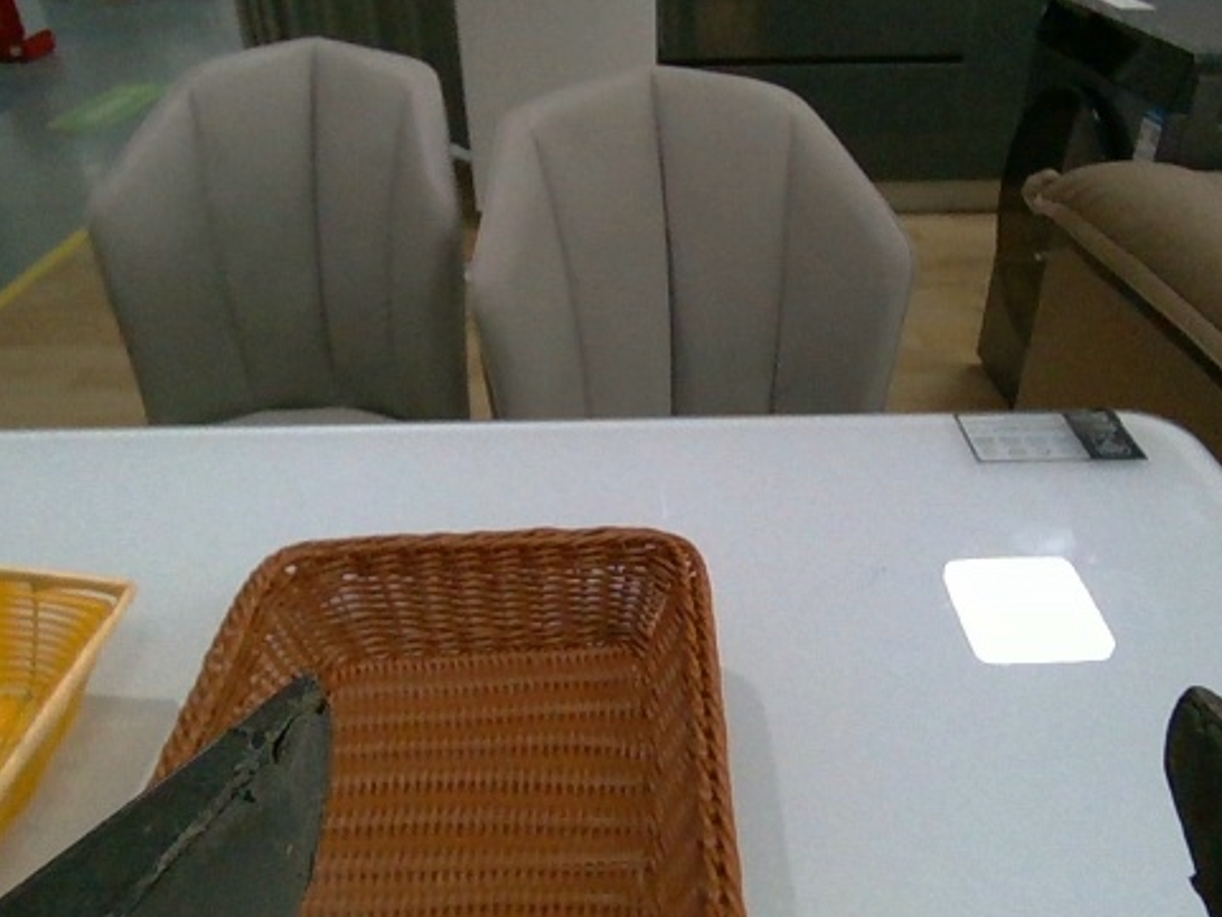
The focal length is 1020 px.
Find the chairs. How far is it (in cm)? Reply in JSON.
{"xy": [692, 247], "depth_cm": 106.8}
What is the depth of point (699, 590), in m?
0.52
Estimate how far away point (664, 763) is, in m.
0.49
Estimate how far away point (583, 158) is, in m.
1.03
